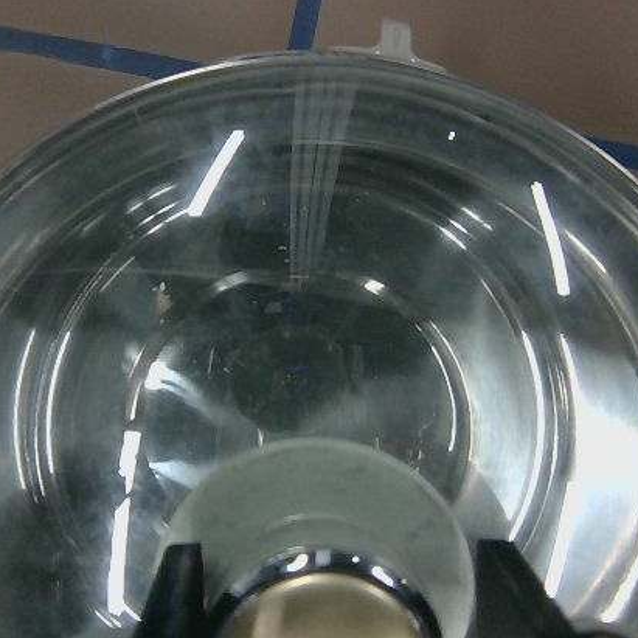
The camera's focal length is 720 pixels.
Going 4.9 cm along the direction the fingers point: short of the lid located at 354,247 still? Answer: Yes
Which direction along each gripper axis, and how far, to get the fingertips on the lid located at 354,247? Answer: 0.9 cm to the right; 7.4 cm up; 7.1 cm forward
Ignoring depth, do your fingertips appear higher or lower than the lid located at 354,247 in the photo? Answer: Lower
